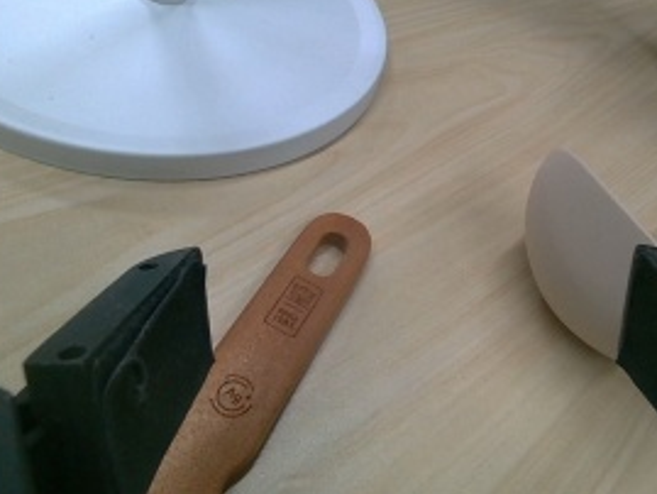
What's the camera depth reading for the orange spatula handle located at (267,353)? 152 mm.
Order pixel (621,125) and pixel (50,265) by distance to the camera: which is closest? Pixel (50,265).
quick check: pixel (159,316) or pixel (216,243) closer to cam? Pixel (159,316).
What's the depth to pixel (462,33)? 294 mm.
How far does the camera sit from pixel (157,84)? 204 mm.
